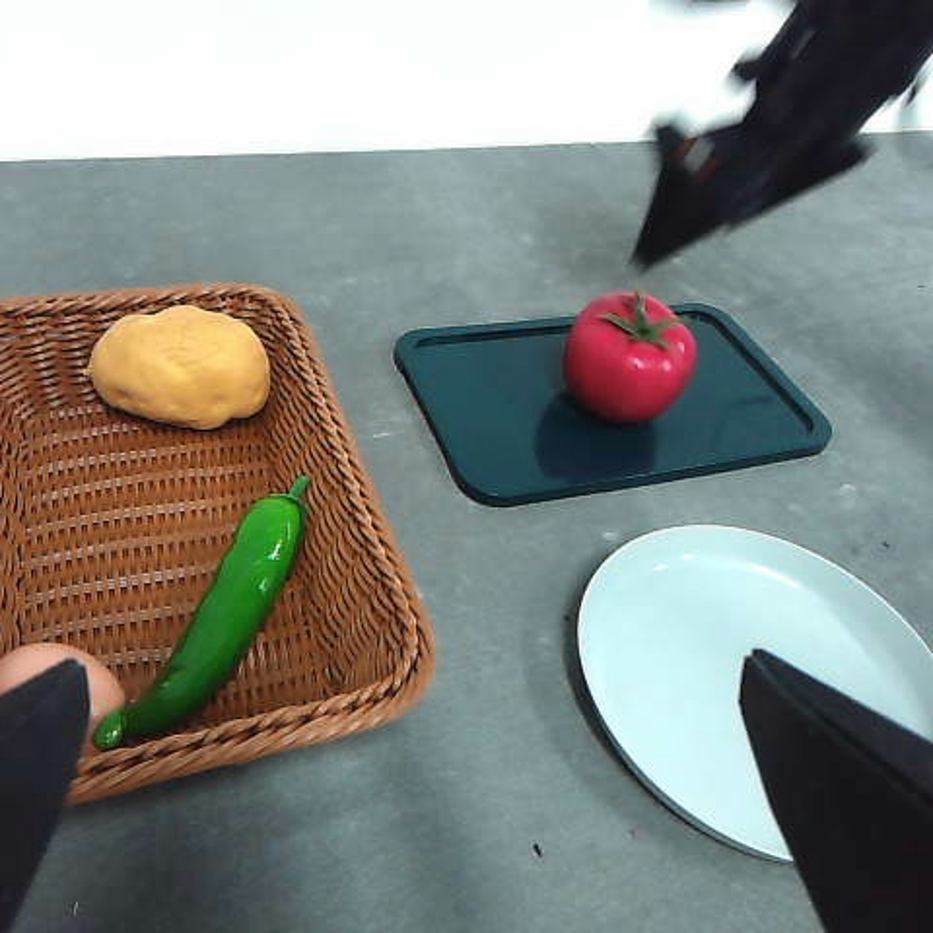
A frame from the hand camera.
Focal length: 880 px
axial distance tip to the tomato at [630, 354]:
42 centimetres
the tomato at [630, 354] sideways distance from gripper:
13 centimetres to the right
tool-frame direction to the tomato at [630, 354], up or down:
down
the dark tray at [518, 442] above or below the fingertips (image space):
above
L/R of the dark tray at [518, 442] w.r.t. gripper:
right
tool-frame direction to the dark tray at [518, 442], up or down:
down
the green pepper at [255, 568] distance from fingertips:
29 centimetres
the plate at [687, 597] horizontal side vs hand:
right
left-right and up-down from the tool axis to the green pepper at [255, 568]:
8 centimetres to the left, 11 centimetres down
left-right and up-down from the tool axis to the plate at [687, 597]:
14 centimetres to the right, 16 centimetres down
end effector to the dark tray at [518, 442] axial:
41 centimetres
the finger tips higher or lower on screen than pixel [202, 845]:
higher
